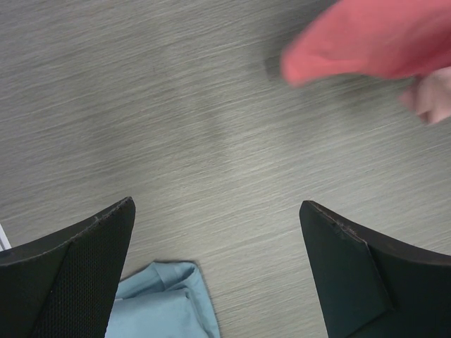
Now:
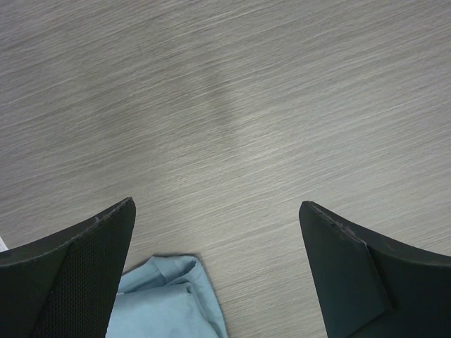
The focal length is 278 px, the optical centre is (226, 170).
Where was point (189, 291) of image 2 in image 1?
[187, 297]
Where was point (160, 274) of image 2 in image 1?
[159, 280]
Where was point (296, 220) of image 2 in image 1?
[289, 230]
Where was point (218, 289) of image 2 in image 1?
[214, 297]
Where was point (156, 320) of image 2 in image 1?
[153, 325]
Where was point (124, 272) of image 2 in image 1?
[123, 276]
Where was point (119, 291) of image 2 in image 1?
[118, 295]
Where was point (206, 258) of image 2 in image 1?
[204, 265]
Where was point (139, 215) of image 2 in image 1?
[142, 221]
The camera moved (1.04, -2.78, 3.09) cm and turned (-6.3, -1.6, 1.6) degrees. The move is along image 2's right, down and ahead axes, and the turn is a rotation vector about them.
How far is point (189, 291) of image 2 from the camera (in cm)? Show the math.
Same point in image 1: (187, 297)
Lens distortion: small
With the camera's turn undone = (187, 297) rotated by (6.3, 1.6, -1.6) degrees = (199, 262)
Parallax in y = 262 - 291 = -29 px
Pixels from centre = 262 - 170 = 92 px
Depth = (focal length * move down - pixels from centre * move ahead) / parallax = (278 * (-2.78) - 92 * 3.09) / (-29) = (-772.84 - 284.28) / (-29) = -1057.12 / (-29) = 36.5 cm
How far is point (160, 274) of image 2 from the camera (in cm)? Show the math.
Same point in image 1: (159, 280)
Lens distortion: small
With the camera's turn undone = (159, 280) rotated by (6.3, 1.6, -1.6) degrees = (172, 247)
Parallax in y = 247 - 274 = -27 px
Pixels from centre = 247 - 170 = 77 px
Depth = (focal length * move down - pixels from centre * move ahead) / parallax = (278 * (-2.78) - 77 * 3.09) / (-27) = (-772.84 - 237.93) / (-27) = -1010.77 / (-27) = 37.4 cm
